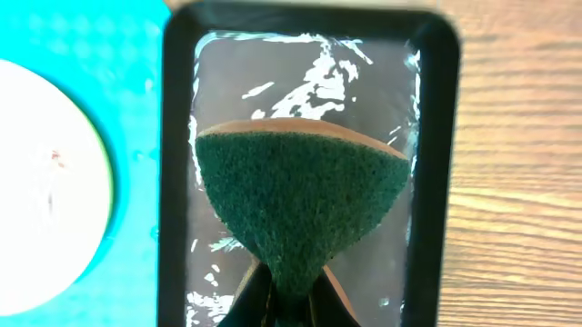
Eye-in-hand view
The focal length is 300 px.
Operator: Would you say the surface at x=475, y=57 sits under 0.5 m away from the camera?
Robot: Yep
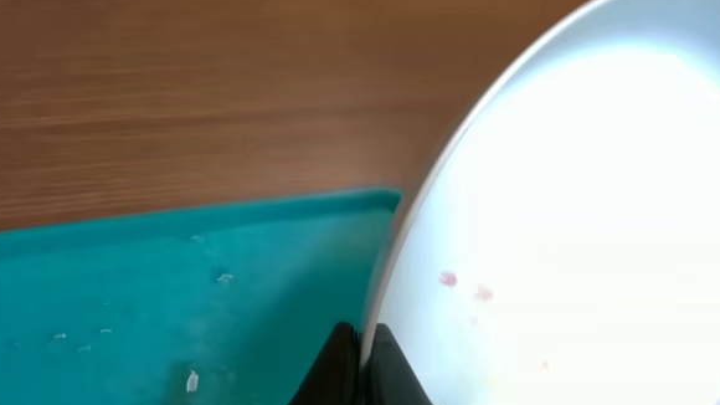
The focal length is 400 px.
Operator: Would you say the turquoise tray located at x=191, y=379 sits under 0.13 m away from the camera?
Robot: Nope
